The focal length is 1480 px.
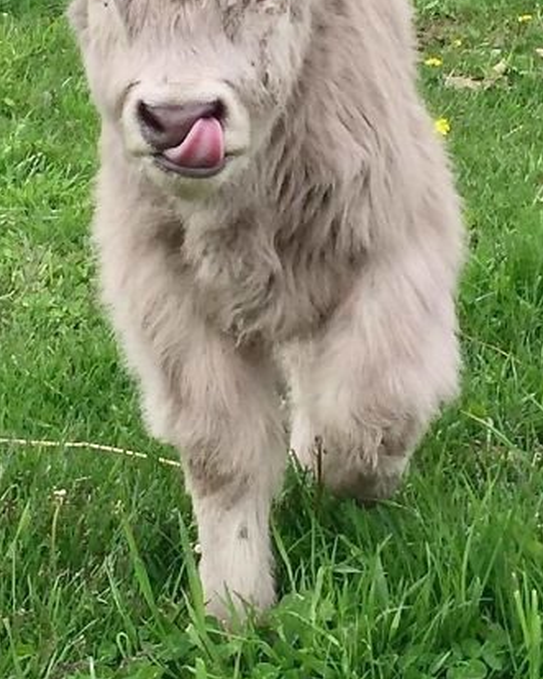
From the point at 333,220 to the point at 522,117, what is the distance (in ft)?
7.83

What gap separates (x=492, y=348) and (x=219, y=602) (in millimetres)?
1072

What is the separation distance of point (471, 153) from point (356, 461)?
2092 millimetres

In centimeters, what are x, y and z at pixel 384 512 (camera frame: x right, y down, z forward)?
(19, 29, 255)

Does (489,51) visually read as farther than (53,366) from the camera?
Yes

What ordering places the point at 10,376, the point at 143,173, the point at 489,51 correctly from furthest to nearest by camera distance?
the point at 489,51, the point at 10,376, the point at 143,173

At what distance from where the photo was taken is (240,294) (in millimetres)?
2498

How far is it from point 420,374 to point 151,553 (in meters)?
0.57

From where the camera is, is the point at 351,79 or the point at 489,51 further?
the point at 489,51

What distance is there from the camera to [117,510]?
2.69 meters

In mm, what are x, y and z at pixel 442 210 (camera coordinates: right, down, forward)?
(321, -241, 2760)

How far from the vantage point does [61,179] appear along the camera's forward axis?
4.43m

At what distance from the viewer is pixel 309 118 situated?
2444 millimetres

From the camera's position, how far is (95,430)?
3091 mm

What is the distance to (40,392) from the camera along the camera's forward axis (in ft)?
10.6

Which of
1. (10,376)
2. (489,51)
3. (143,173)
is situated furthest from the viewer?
(489,51)

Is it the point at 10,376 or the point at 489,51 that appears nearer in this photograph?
the point at 10,376

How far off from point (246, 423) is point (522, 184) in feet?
6.00

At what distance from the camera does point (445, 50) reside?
17.6 ft

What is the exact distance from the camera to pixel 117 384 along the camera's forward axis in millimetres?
3299

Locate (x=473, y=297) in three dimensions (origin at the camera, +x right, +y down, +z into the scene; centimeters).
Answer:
(47, -10, 344)

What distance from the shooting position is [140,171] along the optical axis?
2.33 metres

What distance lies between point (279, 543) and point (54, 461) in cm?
54
